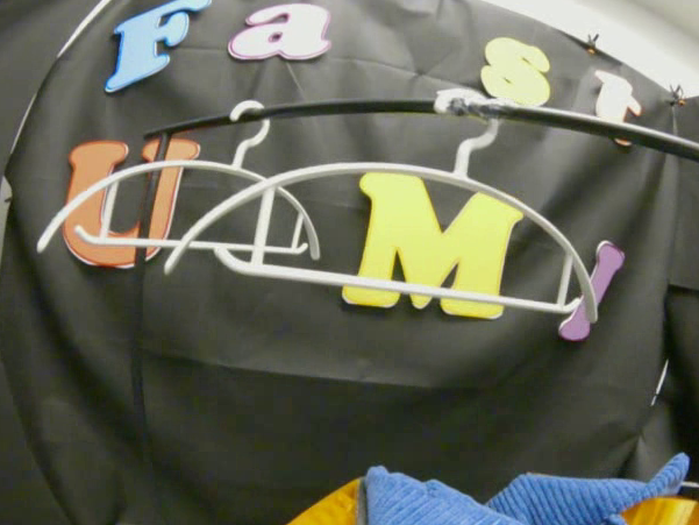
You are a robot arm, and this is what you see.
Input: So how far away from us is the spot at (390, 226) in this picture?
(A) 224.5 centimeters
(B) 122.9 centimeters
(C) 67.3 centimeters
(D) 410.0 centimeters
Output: C
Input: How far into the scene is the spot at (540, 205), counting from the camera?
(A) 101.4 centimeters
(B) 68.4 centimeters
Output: B
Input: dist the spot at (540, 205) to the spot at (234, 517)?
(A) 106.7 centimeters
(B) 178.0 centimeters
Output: A
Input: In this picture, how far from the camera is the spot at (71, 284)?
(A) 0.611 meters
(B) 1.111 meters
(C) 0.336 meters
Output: A
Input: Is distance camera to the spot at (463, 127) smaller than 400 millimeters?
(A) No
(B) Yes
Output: A
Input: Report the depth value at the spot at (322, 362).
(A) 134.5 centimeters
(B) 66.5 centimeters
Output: B
